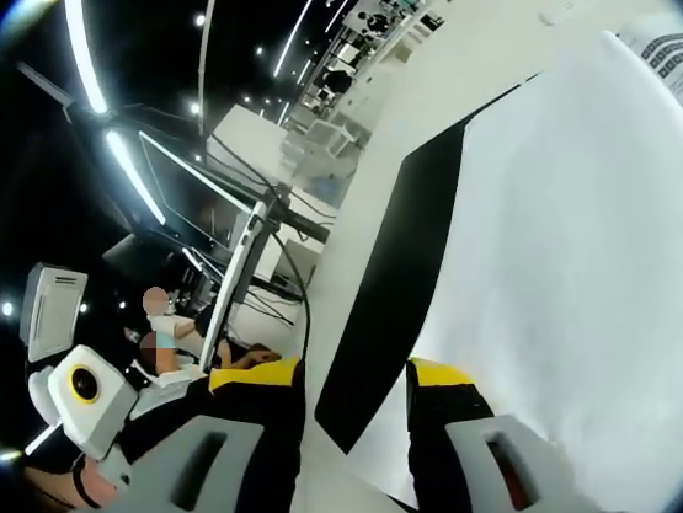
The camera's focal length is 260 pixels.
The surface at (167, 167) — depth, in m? roughly 0.349 m
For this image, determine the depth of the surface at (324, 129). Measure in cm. roughly 284.2 cm
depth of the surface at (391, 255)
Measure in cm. roughly 23.8 cm
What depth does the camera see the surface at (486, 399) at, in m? roughly 0.092 m
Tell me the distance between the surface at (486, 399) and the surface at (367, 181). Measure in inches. roughly 14.8 in
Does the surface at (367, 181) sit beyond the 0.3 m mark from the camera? yes
